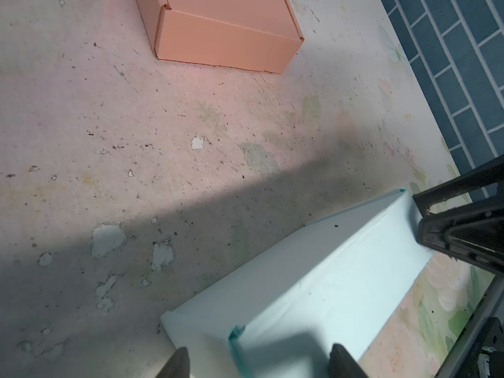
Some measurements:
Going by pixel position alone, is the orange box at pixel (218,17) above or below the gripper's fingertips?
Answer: Above
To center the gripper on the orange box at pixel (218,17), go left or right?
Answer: Left
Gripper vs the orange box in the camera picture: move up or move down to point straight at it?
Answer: Up
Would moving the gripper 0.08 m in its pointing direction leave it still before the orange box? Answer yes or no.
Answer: Yes
